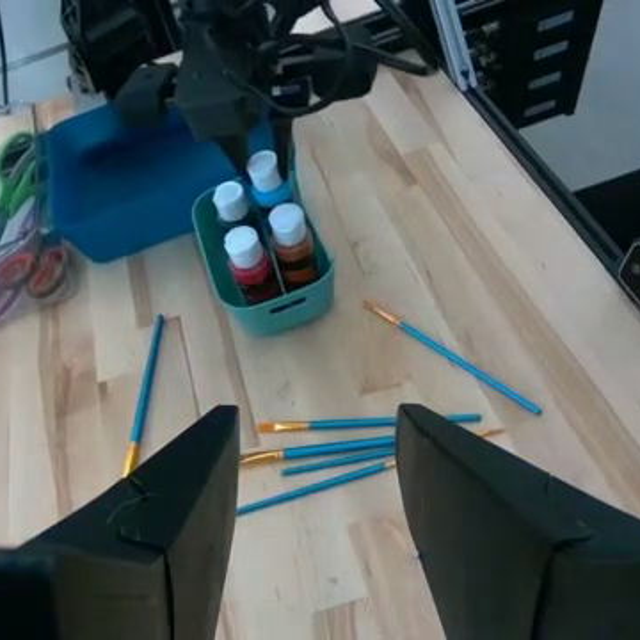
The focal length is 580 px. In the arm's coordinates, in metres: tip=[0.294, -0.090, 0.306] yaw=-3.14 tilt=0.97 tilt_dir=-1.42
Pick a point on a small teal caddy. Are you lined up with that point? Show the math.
Small teal caddy: pixel (267, 308)
Spot straight below the gripper: (392, 634)
Gap right in the image: about -0.070 m
Gap up in the image: about 0.230 m
Image right, in the arm's axes = (cos(yaw), sin(yaw)) = (cos(-3.14), sin(-3.14)) = (-1.000, -0.002)
Image up, in the arm's axes = (-sin(yaw), cos(yaw)) = (0.002, -1.000)
Move = gap right * image right + gap up * image up = -0.070 * (-1.000, -0.002) + 0.230 * (0.002, -1.000) = (0.070, -0.230) m
Goal = tip + move = (0.294, -0.090) + (0.070, -0.230) = (0.364, -0.320) m
Distance to move = sqrt(0.070^2 + (-0.230)^2) = 0.240 m
Lined up (within 0.02 m)? 0.240 >= 0.02, so no
